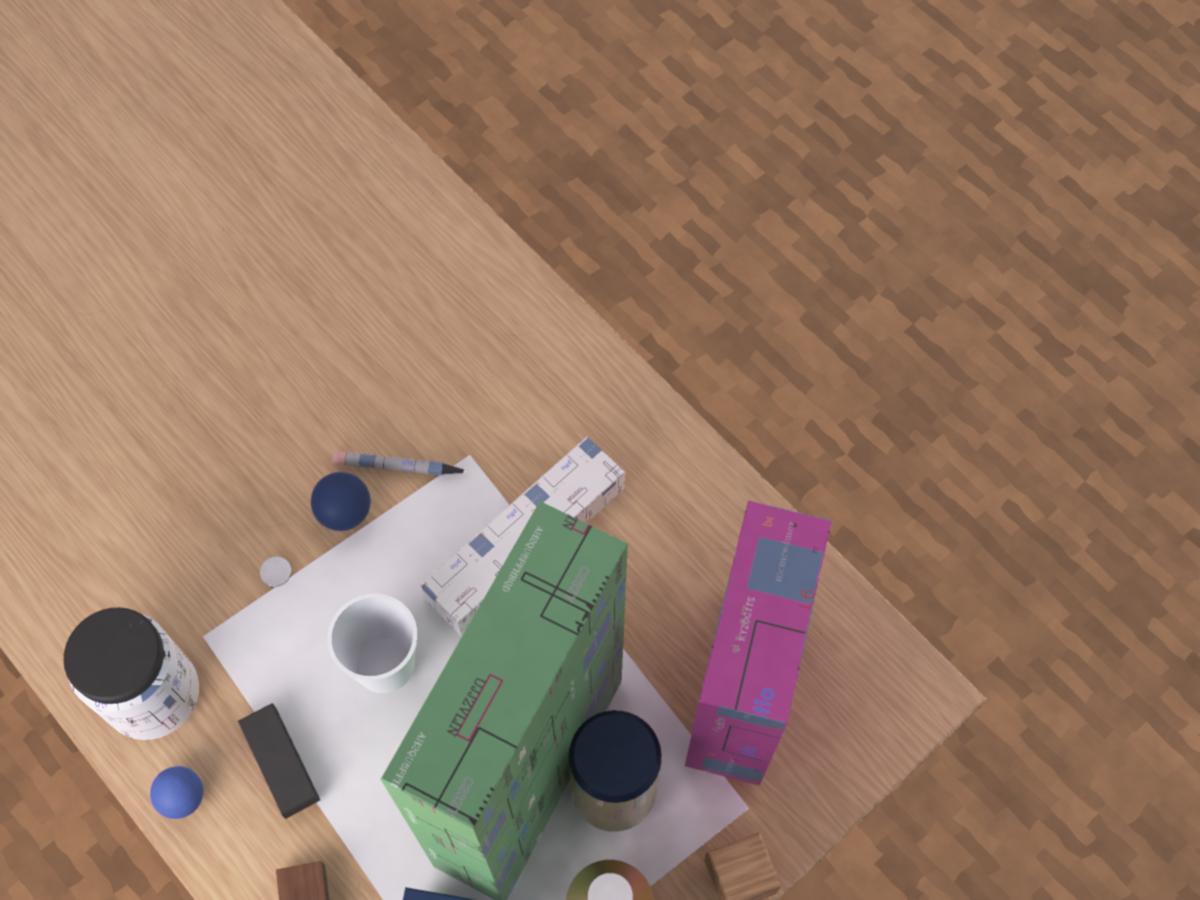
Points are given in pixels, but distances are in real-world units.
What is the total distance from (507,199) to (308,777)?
1.120m

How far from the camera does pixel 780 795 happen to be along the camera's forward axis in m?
1.242

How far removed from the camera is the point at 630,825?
3.984 ft

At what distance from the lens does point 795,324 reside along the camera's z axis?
209.8 cm

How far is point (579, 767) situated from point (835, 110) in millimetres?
1350

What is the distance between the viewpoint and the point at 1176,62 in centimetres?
226.4

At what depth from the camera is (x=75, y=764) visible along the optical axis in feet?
6.132

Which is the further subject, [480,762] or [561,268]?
[561,268]

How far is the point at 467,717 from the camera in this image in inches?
36.91

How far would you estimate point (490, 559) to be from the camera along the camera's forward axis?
4.193 ft

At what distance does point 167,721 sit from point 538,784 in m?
0.325

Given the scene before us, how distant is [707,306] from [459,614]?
941mm

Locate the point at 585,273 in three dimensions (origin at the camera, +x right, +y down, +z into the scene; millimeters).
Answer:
(-19, -235, 2129)

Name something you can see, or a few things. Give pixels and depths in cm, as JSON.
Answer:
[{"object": "box", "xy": [758, 643], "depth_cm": 108.2}, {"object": "can", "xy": [614, 770], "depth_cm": 112.6}]

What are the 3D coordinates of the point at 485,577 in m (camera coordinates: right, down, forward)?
(-0.091, 0.101, 1.272)

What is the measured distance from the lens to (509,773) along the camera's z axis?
3.109 ft

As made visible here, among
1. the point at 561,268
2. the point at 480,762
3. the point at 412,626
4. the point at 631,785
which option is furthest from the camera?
the point at 561,268

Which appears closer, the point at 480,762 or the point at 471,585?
the point at 480,762
